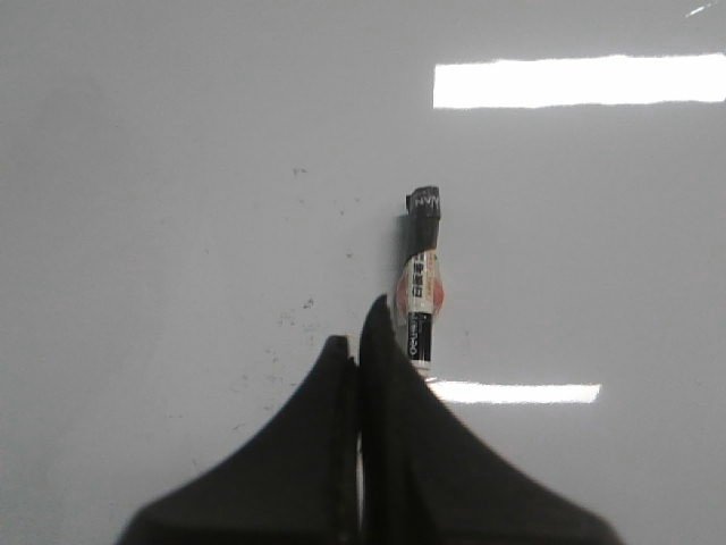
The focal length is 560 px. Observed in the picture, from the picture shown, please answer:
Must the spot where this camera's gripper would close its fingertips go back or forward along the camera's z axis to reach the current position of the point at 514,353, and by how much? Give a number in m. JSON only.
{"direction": "forward", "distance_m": 0.231}

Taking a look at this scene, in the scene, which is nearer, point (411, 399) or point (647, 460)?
point (411, 399)

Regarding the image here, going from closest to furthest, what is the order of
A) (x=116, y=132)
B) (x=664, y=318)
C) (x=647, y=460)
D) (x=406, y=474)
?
1. (x=406, y=474)
2. (x=647, y=460)
3. (x=664, y=318)
4. (x=116, y=132)

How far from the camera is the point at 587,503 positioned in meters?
0.32

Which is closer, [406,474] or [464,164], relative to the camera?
[406,474]

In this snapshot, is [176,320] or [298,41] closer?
[176,320]

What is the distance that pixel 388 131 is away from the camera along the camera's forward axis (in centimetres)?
39.1

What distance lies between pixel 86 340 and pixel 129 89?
178 millimetres

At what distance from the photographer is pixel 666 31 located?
0.41 metres

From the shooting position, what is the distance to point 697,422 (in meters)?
0.33

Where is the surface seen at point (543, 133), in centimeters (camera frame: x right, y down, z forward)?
(12.5, -8.0, 39.0)

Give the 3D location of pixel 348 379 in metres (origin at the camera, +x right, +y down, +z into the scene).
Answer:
(-0.003, 0.022, 0.095)

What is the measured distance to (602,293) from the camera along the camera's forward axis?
35.8cm

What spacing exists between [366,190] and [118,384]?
0.649 feet

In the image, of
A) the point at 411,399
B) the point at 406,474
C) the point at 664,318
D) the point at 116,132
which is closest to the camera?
the point at 406,474

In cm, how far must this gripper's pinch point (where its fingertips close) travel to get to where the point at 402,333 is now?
23.2

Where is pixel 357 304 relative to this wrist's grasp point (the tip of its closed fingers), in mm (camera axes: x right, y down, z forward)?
(-3, 2, 240)

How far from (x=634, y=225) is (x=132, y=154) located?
0.34 meters

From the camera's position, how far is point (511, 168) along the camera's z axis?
38.3cm

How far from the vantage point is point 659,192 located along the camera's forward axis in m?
0.38

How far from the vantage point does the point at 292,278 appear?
1.186 ft

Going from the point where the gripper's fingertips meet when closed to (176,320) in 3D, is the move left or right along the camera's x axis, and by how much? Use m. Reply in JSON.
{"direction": "left", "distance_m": 0.118}

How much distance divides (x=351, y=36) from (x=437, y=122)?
9.2 cm

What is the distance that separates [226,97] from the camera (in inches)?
15.72

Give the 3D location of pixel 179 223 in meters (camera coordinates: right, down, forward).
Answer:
(-0.122, -0.018, 0.372)

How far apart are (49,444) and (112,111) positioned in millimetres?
221

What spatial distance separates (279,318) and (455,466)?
29.5 cm
